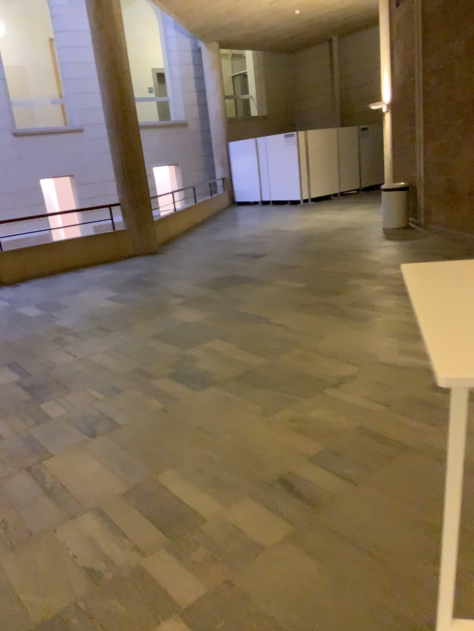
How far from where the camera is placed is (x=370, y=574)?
183cm

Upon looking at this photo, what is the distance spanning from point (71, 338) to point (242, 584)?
3443mm

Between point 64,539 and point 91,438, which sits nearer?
point 64,539

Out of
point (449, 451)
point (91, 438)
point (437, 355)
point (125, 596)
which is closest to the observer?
point (437, 355)

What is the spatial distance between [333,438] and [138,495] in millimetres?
1022

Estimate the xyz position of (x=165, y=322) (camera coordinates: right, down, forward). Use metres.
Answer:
(-0.67, 0.14, 4.98)

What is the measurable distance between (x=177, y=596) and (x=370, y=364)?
2.17 meters

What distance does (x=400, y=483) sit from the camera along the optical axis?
231 centimetres

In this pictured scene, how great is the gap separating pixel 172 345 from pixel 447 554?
328 cm

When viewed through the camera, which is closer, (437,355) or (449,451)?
(437,355)

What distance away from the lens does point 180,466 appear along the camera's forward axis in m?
2.62

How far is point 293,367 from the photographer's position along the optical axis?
368 cm

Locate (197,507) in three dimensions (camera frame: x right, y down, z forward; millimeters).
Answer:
(-168, 872, 2285)

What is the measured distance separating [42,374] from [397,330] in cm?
281

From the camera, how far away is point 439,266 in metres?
1.08

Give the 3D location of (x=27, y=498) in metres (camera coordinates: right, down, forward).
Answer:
(-0.99, 0.90, 2.49)

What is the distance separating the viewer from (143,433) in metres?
2.96

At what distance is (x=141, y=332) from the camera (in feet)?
15.6

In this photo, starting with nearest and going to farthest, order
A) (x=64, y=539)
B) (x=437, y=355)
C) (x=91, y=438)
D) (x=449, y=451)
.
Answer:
(x=437, y=355), (x=449, y=451), (x=64, y=539), (x=91, y=438)

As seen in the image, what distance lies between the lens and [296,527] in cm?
210

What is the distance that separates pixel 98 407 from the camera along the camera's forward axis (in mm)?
3377

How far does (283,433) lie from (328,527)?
0.77 m
